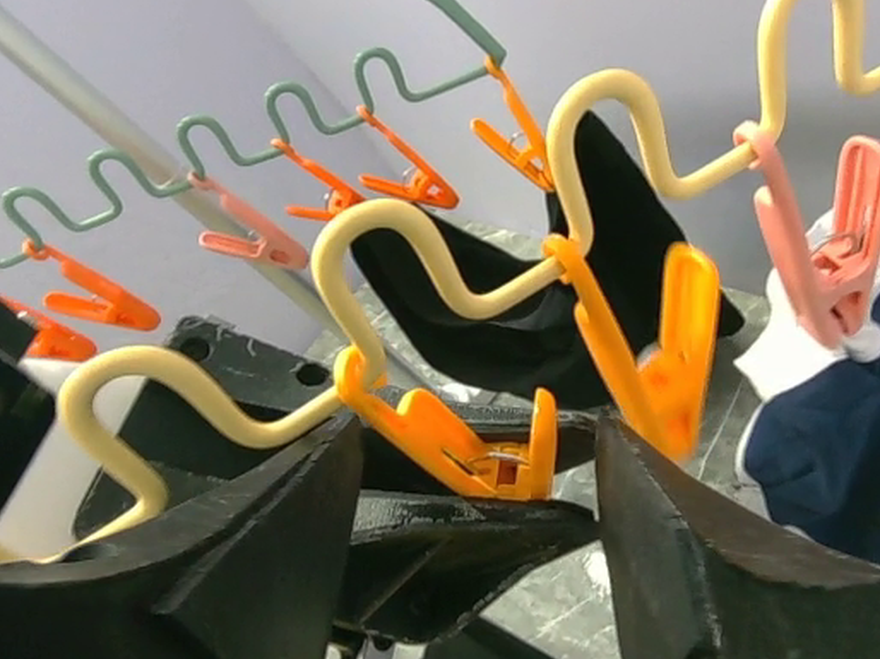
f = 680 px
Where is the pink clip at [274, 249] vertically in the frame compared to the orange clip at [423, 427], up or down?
Up.
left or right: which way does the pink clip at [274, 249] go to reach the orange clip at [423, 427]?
Right.
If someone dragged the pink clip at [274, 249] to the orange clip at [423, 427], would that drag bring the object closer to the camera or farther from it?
Closer.
